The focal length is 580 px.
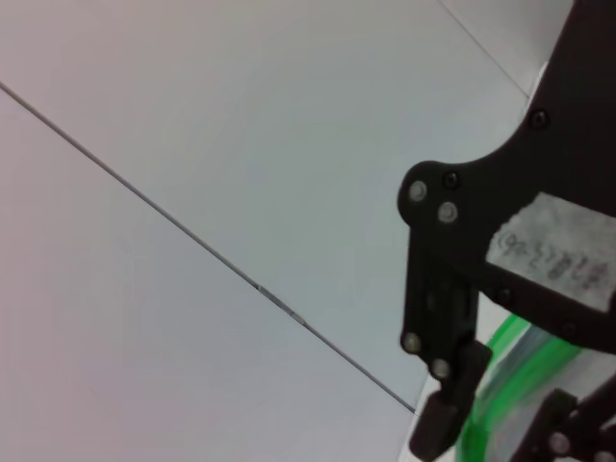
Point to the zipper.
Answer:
(500,371)

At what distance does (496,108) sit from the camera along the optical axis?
59.5cm

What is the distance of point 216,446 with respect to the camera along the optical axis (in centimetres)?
37.9

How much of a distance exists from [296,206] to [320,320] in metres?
0.088

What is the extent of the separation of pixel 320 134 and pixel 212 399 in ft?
0.728

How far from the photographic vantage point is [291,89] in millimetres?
469

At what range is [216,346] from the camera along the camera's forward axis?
1.294ft

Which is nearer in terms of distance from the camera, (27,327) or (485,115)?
(27,327)

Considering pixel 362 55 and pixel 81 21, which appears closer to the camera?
pixel 81 21

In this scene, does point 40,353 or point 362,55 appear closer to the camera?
point 40,353

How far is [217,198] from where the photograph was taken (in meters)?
0.418

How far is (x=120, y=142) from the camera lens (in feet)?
1.287

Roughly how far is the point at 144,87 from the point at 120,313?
15.7 centimetres

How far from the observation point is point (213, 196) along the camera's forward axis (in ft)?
1.368

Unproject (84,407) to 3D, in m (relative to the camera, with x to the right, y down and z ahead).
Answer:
(-0.127, 0.102, 0.347)

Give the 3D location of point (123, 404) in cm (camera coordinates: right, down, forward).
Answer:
(-10.8, 10.4, 35.8)

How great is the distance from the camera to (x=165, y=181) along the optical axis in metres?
0.402

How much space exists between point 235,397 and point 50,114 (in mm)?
219
